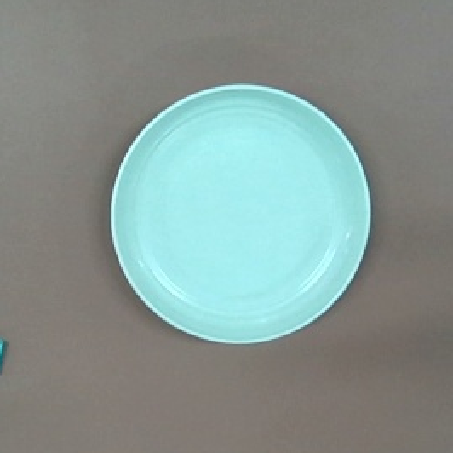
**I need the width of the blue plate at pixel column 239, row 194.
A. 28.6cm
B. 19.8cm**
B

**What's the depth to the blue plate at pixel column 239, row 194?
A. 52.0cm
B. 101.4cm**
A

